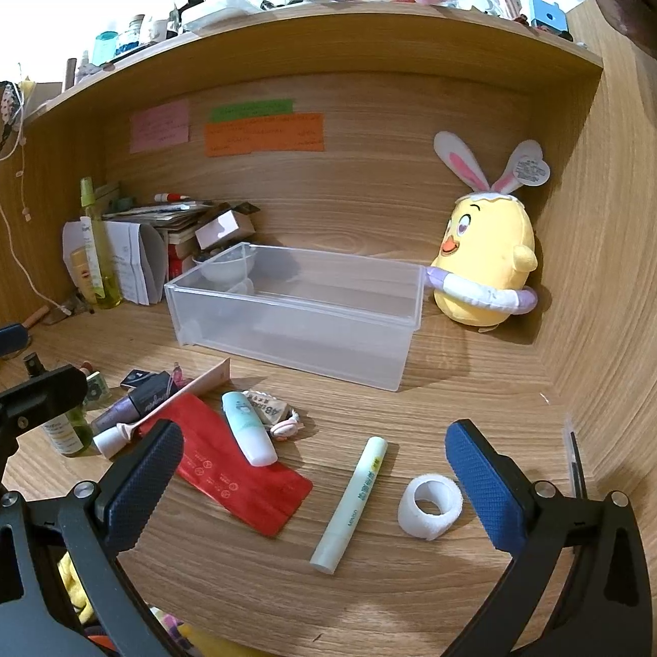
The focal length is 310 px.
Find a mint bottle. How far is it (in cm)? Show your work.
Position in the image: (250, 430)
Endpoints: (233, 435), (261, 422)
Size in pixels = √((261 - 233)² + (435 - 422)²) = 31 px
True size ≈ 2.2 cm
Depth = focal length × true size / size in pixels = 310 × 2.2 / 31 = 22.0 cm
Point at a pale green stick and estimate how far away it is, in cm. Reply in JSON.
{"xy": [357, 501], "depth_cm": 17.3}
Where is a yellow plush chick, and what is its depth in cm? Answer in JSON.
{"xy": [485, 263], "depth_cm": 30.2}
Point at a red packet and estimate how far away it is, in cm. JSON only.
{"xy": [238, 475], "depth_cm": 19.0}
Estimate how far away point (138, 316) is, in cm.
40.6
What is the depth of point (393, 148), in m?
0.389
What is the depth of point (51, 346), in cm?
33.4
